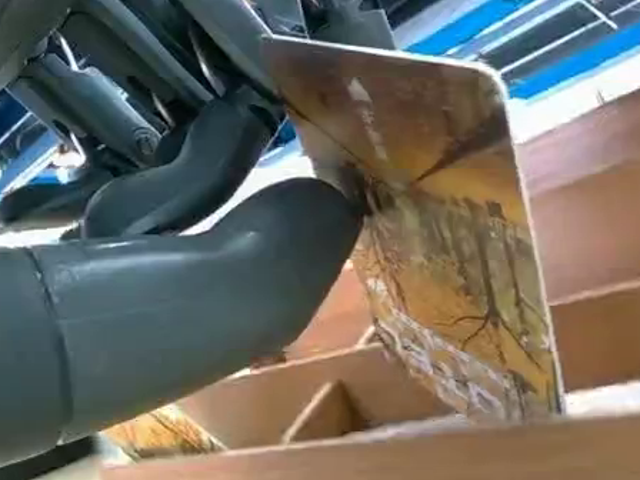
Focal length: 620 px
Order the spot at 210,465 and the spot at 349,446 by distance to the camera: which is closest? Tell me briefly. Should be the spot at 349,446.
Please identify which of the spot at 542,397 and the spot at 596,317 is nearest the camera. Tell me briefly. The spot at 542,397 is the nearer one.
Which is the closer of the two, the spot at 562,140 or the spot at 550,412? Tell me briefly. The spot at 550,412.
